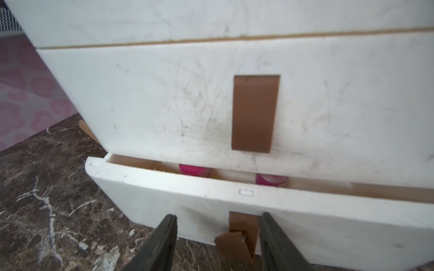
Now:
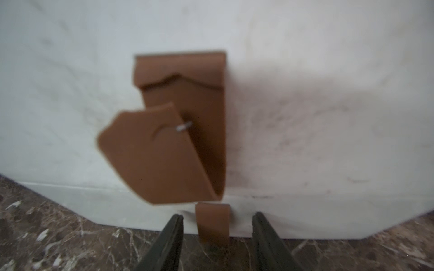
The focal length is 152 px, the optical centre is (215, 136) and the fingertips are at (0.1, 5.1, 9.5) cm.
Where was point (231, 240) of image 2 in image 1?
[253, 254]
